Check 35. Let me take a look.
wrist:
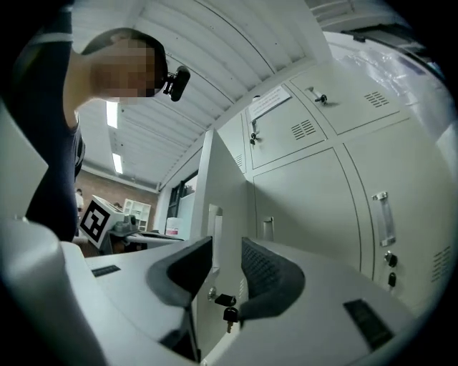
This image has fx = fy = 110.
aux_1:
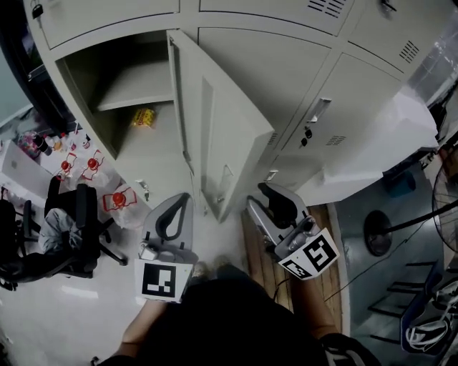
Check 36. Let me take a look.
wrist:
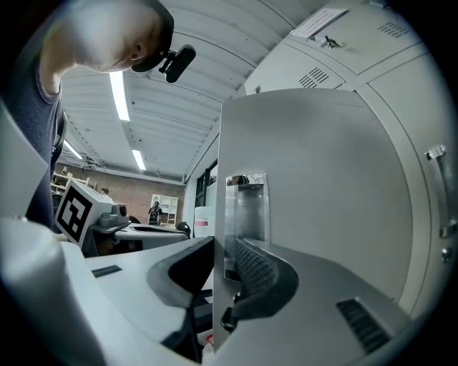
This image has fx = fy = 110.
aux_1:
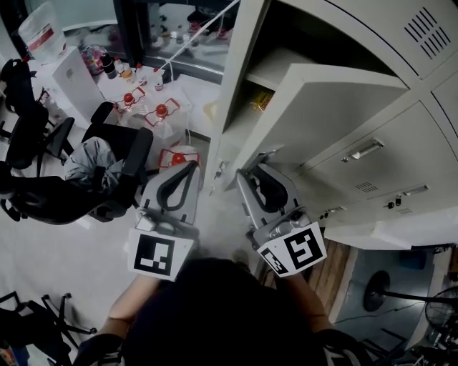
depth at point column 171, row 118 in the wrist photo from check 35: 5.3 feet.
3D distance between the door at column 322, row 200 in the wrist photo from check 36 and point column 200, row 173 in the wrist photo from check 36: 12.0 feet.
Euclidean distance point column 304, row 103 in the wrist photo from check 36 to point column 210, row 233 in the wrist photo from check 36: 4.9 feet.
